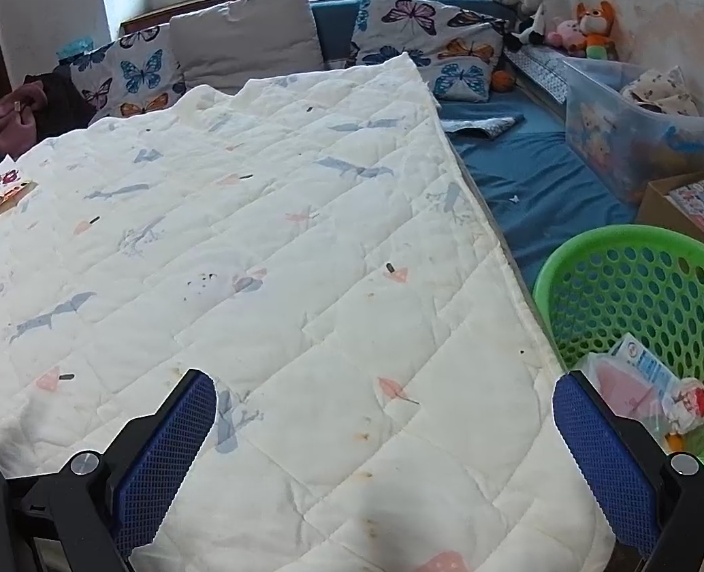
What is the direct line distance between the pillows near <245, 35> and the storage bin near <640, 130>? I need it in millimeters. 1402mm
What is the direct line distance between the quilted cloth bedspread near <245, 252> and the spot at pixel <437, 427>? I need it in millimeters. 203mm
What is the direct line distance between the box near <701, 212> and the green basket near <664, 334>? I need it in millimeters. 502mm
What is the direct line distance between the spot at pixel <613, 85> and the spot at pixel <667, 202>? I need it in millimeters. 525mm
